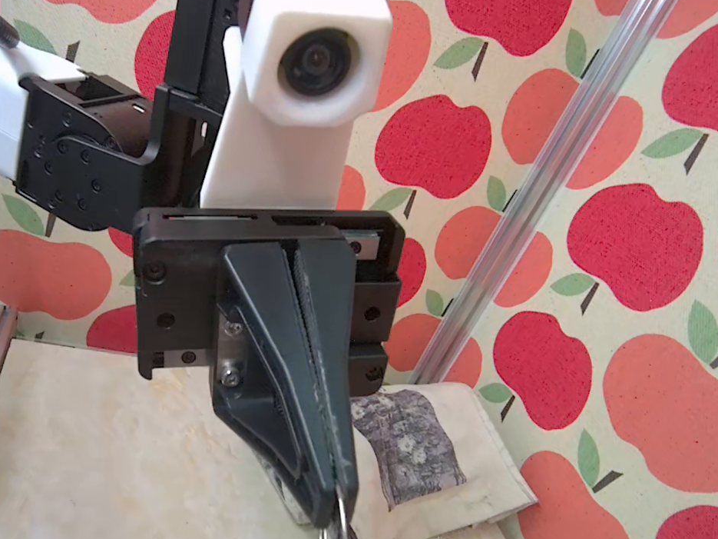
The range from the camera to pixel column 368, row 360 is 207 mm.
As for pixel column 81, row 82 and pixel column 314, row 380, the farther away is pixel column 81, row 82.
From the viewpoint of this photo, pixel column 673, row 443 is 660 mm away.
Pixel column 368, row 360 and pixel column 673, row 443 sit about 592 mm from each other.
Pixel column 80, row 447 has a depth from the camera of 561 mm.
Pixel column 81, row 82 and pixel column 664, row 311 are 683 mm apart.
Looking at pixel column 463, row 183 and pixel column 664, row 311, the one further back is pixel column 463, row 183.
